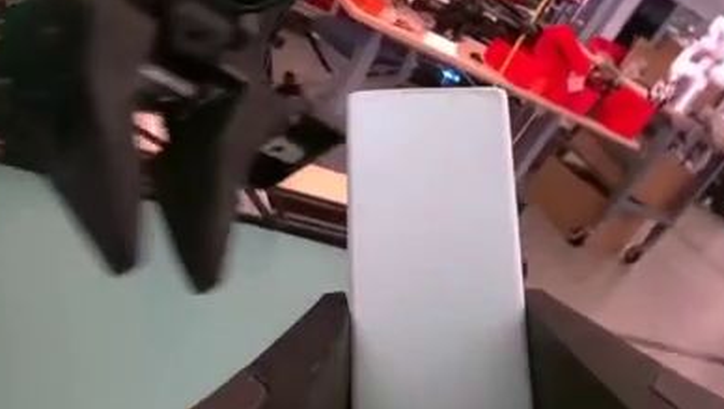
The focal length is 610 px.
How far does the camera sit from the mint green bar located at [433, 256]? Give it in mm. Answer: The mint green bar located at [433, 256] sits 101 millimeters from the camera.
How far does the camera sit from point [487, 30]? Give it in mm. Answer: Point [487, 30] sits 2687 millimeters from the camera.
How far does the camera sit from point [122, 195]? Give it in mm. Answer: Point [122, 195] sits 153 millimeters from the camera.
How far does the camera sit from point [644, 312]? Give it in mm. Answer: Point [644, 312] sits 3196 millimeters from the camera.
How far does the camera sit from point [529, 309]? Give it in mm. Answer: Point [529, 309] sits 96 millimeters from the camera.
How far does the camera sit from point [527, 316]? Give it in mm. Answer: Point [527, 316] sits 95 millimeters from the camera.
